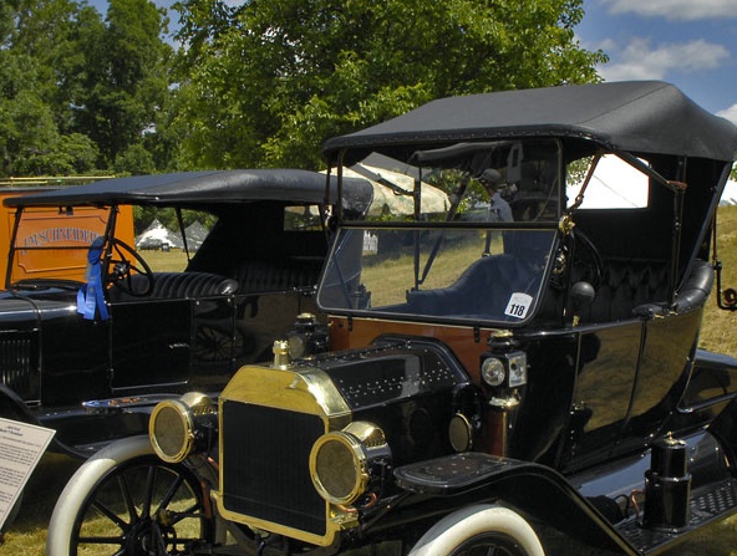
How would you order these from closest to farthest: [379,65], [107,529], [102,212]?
[107,529]
[102,212]
[379,65]

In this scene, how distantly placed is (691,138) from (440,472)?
2.17 meters

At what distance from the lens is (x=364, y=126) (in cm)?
1458

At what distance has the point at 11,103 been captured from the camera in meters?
22.4

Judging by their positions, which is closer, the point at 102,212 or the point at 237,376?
the point at 237,376

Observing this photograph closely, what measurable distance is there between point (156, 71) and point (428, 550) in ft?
119

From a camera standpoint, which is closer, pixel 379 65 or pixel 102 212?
pixel 102 212

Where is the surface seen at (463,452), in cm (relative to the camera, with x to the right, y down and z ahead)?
(35, 64, 350)

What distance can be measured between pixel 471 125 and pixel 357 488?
165cm

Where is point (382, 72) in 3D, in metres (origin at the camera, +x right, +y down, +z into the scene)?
(0.21, -3.17, 14.84)

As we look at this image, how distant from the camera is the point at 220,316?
20.1 ft

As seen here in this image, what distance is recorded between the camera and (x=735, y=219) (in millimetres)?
13123

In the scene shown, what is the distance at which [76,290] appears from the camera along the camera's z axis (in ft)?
19.5

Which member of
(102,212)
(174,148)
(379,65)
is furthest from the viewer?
(174,148)

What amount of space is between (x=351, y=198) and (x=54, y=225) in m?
2.71

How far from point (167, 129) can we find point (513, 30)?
75.9 ft

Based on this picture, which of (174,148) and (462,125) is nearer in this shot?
(462,125)

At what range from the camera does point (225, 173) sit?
607cm

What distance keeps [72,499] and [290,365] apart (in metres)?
1.00

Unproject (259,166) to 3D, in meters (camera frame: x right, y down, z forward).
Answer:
(-1.86, -1.91, 16.11)

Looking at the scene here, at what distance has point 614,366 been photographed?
13.4ft

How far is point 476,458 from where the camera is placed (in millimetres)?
3220

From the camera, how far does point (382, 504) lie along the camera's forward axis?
3.07 metres
